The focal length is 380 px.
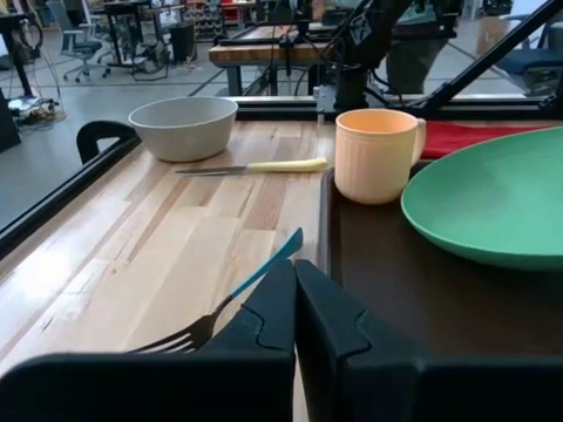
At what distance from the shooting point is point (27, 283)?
13.49 inches

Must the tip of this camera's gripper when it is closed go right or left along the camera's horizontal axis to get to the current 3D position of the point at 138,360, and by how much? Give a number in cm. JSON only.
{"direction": "left", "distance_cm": 1.8}

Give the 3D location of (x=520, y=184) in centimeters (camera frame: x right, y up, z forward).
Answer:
(23.2, 2.6, 37.9)

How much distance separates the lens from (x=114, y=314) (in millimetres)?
308

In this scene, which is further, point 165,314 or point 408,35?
point 408,35

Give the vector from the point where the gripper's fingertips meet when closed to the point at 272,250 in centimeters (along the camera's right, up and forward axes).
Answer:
(-1.4, -1.9, 26.9)

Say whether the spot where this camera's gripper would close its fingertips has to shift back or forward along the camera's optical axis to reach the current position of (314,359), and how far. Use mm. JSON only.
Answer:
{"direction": "back", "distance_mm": 32}

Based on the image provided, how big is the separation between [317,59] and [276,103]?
0.92m

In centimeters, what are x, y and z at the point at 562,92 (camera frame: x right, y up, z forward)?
(47.3, 20.0, 65.9)

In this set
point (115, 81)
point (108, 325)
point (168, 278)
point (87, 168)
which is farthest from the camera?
point (115, 81)

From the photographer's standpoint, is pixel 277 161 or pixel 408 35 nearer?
pixel 277 161

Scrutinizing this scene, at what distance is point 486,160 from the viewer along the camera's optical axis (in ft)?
1.33

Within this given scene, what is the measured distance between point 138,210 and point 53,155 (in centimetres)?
304.7

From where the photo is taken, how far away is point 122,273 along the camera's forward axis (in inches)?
13.93

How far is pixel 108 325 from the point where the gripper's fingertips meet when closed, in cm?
24.8

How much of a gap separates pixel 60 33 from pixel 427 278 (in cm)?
590.7

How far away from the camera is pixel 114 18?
15.029ft

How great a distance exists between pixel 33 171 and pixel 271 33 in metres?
2.08

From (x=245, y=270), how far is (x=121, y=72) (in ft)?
18.38

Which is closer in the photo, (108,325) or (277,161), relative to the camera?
(108,325)

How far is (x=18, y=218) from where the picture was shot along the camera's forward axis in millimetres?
417

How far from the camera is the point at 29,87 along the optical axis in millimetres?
3811

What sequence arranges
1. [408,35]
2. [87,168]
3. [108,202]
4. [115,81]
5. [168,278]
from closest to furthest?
[168,278] < [108,202] < [87,168] < [408,35] < [115,81]

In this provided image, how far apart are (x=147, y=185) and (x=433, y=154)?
1.329 ft

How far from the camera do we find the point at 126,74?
495.3cm

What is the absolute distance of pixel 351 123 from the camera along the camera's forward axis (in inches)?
17.58

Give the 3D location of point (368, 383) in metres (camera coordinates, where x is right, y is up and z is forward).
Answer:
(0.012, -0.024, 0.053)
